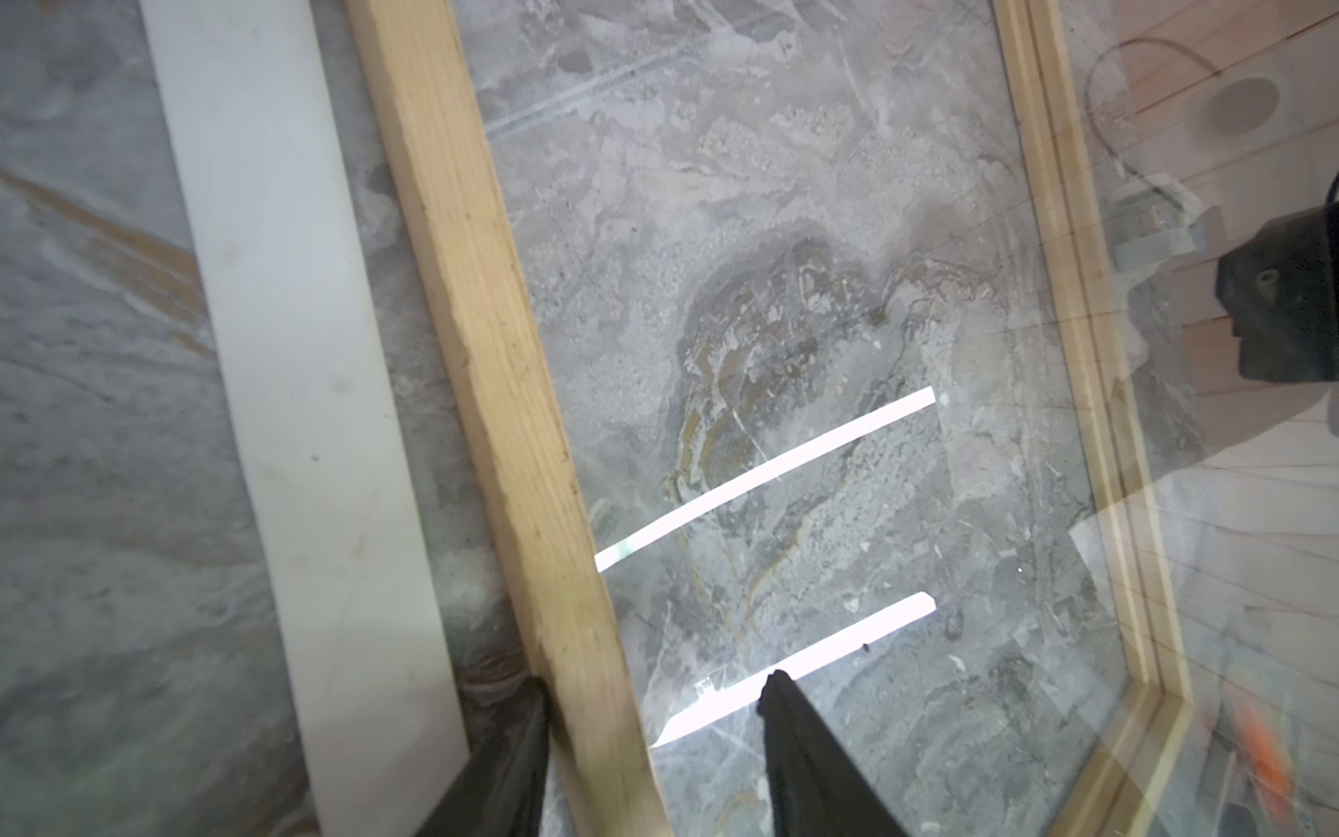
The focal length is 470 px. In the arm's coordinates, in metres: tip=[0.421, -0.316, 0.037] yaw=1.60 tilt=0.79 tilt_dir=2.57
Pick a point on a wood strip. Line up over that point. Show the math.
Wood strip: pixel (244, 91)
Where the gripper would land: (645, 700)
Offset right in the picture ~ -0.077 m
Offset up in the picture ~ 0.107 m
Picture right, in the arm's axes = (cos(yaw), sin(yaw)) = (cos(1.60), sin(1.60)) = (-0.029, 1.000)
Picture up, in the arm's axes = (-sin(yaw), cos(yaw)) = (-1.000, -0.029)
Move = offset right * picture right + offset up * picture up = -0.077 * (-0.029, 1.000) + 0.107 * (-1.000, -0.029) = (-0.105, -0.080) m
Goal = tip + move = (0.421, -0.316) + (-0.105, -0.080) = (0.316, -0.396) m
Length of the move = sqrt((-0.105)**2 + (-0.080)**2) = 0.132 m
Lined up before the move (within 0.02 m)? 0.132 >= 0.02, so no
